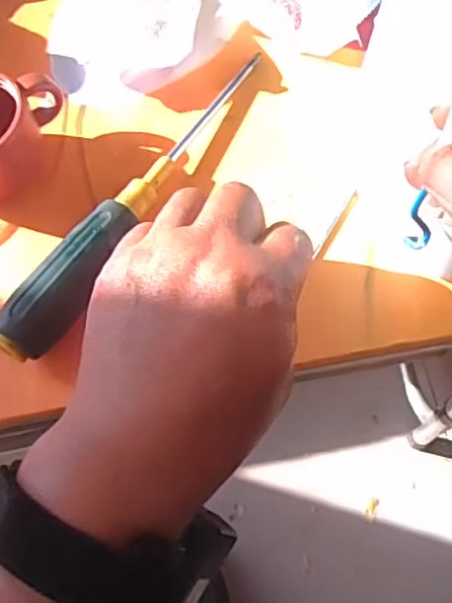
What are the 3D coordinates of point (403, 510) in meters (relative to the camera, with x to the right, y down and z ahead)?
(0.218, 0.256, 0.769)

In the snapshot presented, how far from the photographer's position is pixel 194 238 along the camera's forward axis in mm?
245

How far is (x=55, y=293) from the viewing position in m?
0.29

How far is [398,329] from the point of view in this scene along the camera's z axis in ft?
1.00

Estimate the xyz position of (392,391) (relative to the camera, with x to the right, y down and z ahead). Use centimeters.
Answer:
(22.2, 11.9, 82.6)

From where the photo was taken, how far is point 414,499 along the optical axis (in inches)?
30.40

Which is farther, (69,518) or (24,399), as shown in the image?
(24,399)

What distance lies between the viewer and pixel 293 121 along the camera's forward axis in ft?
1.18

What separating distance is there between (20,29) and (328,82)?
207 millimetres

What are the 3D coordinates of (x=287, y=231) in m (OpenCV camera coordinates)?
(0.027, -0.030, 0.262)

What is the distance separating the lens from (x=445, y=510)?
768 mm

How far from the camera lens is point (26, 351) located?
291mm

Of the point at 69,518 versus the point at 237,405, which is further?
the point at 237,405

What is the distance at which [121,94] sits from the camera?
373mm

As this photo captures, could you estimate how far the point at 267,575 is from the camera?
0.74 meters

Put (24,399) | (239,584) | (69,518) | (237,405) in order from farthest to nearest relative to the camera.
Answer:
(239,584) → (24,399) → (237,405) → (69,518)

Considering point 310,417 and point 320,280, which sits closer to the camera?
point 320,280

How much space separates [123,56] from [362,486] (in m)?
0.60

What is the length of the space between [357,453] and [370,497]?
54 mm

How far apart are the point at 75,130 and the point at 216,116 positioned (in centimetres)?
8.5

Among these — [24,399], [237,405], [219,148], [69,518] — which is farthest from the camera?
[219,148]

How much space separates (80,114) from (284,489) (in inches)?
22.12

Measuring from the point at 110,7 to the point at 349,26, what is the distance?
152 millimetres
